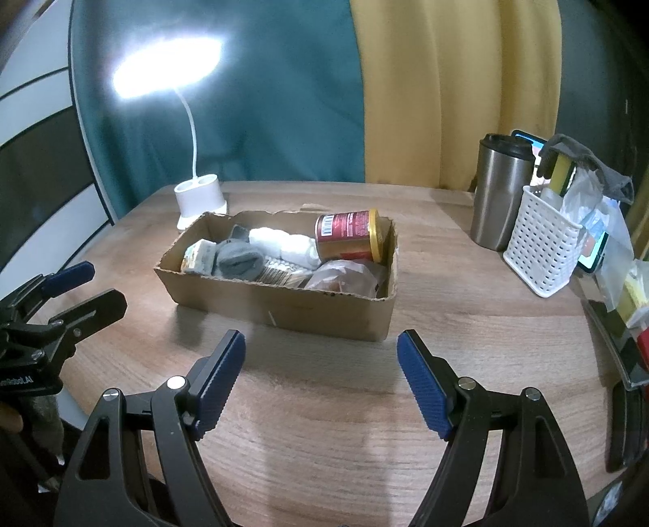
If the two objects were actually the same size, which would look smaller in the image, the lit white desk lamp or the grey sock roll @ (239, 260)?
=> The lit white desk lamp.
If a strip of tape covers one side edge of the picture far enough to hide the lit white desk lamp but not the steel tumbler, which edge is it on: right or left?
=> Left.
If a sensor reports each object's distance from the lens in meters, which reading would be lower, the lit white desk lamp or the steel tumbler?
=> The steel tumbler.
